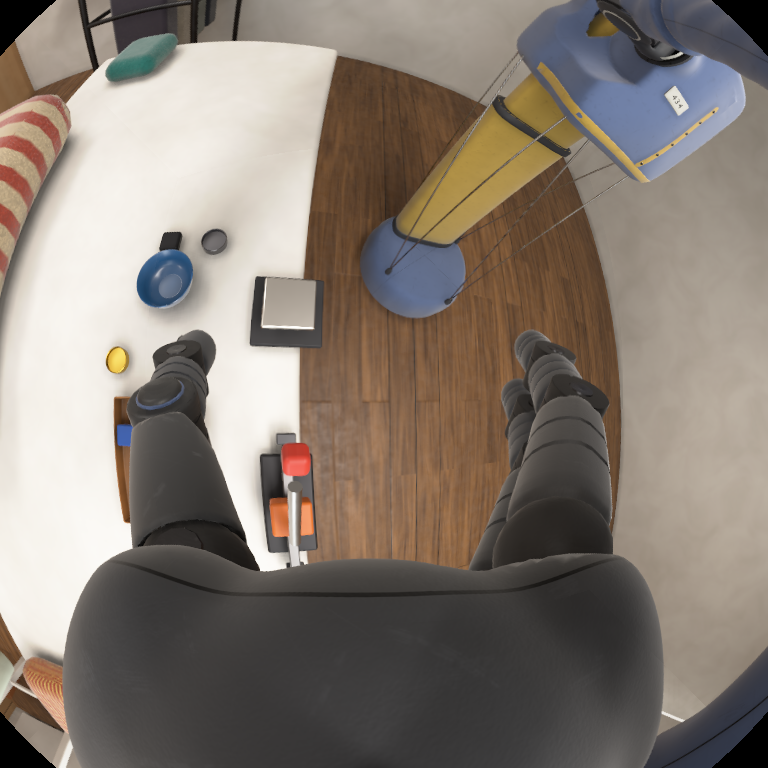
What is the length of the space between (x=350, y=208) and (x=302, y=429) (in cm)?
119.8

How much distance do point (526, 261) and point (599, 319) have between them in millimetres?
1054

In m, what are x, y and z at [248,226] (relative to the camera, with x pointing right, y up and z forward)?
(-0.290, 0.337, 0.547)

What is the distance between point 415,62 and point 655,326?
3303mm

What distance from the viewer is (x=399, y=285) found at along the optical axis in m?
1.324

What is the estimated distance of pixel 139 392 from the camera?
77mm

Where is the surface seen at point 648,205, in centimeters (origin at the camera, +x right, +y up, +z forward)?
(255.4, 172.3, 177.2)

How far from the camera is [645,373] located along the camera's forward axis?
2077 millimetres

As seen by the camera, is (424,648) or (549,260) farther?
(549,260)

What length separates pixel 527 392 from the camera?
0.492 feet

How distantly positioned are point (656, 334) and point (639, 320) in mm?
230

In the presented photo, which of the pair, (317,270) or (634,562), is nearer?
(317,270)

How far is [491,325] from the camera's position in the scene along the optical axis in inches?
68.95

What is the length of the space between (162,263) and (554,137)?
44.00 inches

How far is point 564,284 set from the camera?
2115 mm

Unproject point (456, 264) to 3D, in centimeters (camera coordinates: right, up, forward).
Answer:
(37.2, 61.3, 145.0)

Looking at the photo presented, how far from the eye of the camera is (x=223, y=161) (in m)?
0.527

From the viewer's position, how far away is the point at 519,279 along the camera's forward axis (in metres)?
1.898

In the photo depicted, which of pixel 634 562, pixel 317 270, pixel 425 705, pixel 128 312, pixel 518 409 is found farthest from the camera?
pixel 634 562

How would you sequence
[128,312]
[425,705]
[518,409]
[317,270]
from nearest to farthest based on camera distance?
[425,705] < [518,409] < [128,312] < [317,270]

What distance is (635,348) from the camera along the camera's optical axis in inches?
85.63

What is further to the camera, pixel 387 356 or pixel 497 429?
pixel 497 429

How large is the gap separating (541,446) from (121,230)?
2.642 feet
